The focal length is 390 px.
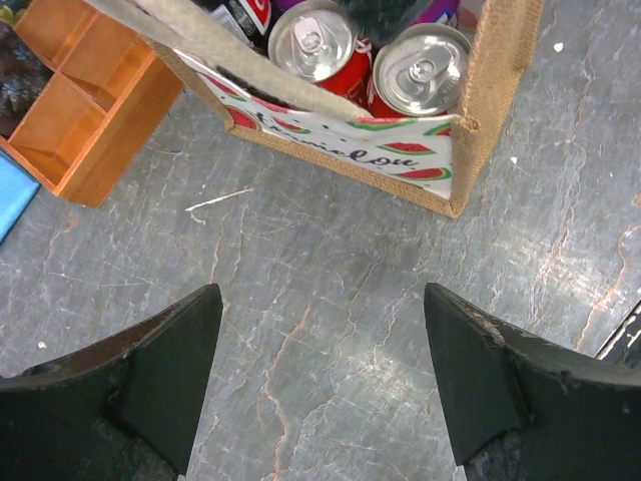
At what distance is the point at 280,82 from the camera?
13.4 cm

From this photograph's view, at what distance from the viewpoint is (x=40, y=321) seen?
387 mm

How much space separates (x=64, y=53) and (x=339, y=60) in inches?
14.95

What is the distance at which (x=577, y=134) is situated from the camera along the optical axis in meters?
0.290

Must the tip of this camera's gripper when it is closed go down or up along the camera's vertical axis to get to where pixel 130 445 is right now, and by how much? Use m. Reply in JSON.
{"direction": "down", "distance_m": 0.023}

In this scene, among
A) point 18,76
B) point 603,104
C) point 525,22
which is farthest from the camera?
point 18,76

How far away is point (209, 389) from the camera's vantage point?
0.331 meters

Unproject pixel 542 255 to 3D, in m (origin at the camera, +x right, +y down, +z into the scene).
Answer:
(0.157, 0.011, 0.283)

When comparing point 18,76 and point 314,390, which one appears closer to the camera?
point 314,390

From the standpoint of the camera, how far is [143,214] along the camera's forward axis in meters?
0.375

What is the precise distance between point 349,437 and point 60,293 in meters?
0.312

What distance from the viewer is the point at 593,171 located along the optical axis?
28.3 cm

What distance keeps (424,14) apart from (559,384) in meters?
0.212

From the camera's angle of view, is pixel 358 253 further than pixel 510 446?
Yes

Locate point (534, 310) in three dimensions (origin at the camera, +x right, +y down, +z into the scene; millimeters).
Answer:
(149, 51, 279)

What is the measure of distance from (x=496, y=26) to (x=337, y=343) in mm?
235

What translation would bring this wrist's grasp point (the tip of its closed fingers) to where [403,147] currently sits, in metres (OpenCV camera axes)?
(0.044, -0.069, 0.062)

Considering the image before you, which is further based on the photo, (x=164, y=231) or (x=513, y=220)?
(x=164, y=231)

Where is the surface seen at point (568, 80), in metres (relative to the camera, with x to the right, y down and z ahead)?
(0.186, -0.123, 0.298)

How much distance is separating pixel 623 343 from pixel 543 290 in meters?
0.059

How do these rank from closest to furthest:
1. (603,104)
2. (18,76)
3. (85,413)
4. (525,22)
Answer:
(85,413)
(525,22)
(603,104)
(18,76)

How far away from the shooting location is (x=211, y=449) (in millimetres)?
322

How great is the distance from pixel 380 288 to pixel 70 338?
0.303m

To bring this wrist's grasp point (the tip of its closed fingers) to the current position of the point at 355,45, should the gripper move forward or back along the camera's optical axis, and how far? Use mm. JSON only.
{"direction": "forward", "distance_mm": 71}

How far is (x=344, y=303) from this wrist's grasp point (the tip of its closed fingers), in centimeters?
16.8

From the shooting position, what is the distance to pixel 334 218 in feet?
1.073

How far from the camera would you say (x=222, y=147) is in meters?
0.365
